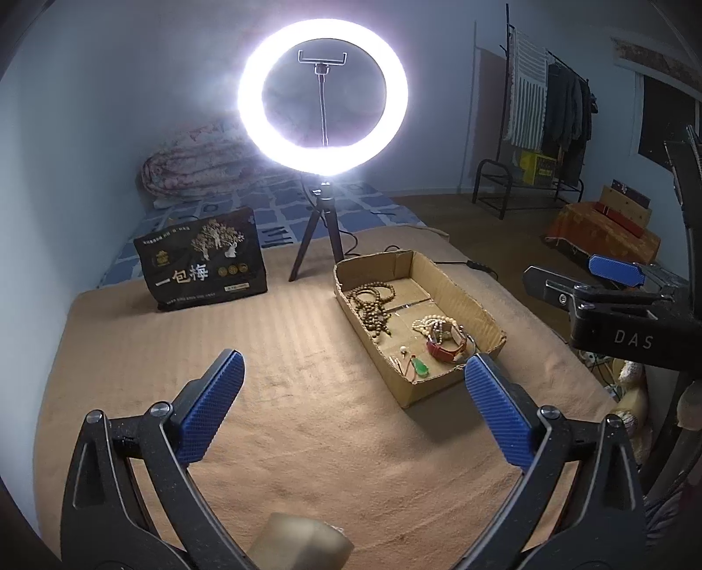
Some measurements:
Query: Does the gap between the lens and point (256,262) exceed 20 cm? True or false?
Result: true
